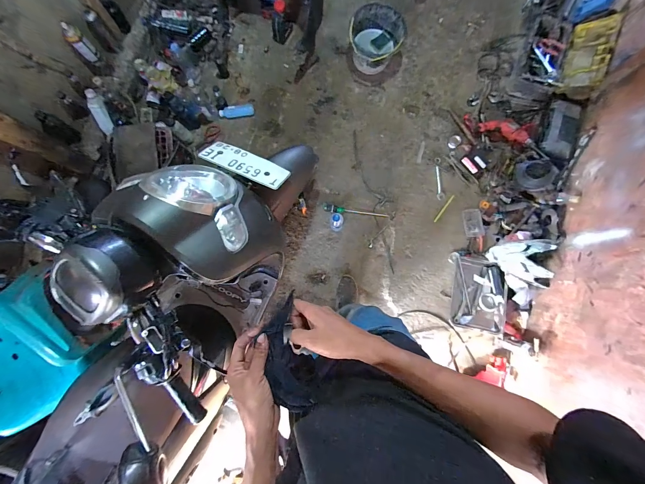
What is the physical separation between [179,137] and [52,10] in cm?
60.0

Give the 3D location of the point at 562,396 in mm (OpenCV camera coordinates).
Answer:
(955, 614, 1125)

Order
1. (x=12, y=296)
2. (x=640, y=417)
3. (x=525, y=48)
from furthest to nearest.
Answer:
1. (x=525, y=48)
2. (x=12, y=296)
3. (x=640, y=417)

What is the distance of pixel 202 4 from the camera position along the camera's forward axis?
155.6cm

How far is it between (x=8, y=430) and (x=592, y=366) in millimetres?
2204

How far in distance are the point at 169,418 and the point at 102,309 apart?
21.58 inches

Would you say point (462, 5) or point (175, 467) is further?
point (462, 5)

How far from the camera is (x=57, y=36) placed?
1163 millimetres

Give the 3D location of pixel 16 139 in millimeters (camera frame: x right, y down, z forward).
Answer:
(-1151, -386, 1064)

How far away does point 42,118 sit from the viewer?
1171 millimetres

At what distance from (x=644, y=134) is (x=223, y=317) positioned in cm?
190.1

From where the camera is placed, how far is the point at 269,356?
1.444 ft

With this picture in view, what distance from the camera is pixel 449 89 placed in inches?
62.96

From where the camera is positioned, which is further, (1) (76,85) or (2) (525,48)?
(2) (525,48)

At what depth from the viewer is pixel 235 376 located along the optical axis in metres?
0.428

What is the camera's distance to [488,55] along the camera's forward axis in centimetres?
156.1

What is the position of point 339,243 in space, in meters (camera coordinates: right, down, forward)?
(0.091, 0.006, 1.514)

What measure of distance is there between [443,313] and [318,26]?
1688 mm

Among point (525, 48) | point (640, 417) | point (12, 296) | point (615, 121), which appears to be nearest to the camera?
point (640, 417)

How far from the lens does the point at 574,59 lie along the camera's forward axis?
4.684 feet

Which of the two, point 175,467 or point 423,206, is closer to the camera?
point 175,467

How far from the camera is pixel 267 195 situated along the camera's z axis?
92.5 centimetres

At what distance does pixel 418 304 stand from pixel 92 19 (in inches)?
78.70
